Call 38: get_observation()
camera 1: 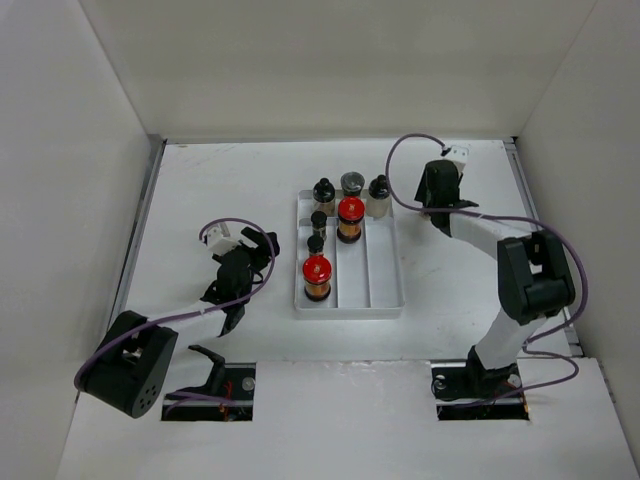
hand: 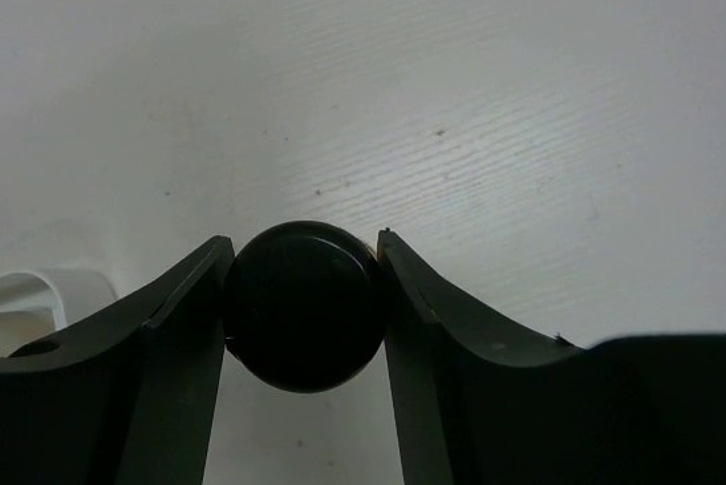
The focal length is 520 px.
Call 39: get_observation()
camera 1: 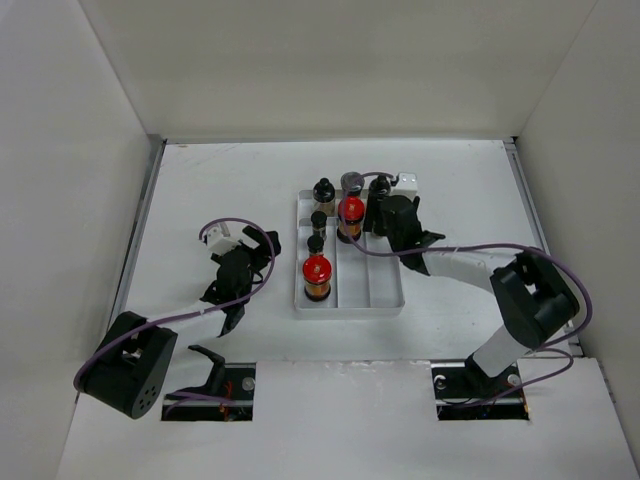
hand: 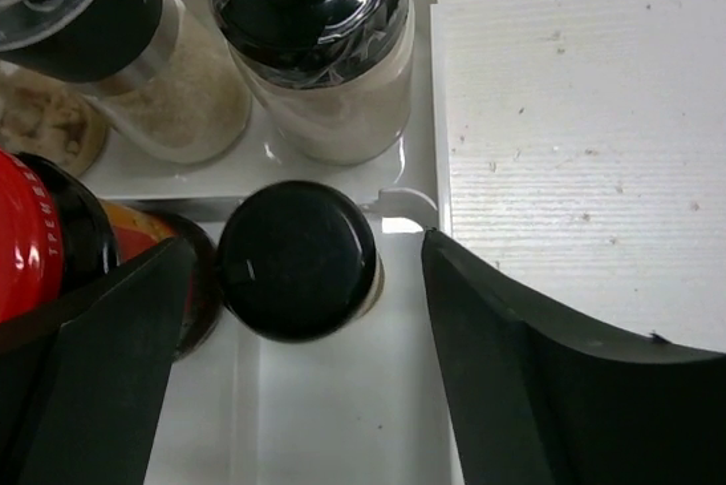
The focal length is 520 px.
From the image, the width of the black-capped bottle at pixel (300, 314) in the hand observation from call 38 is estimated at 0.037 m.
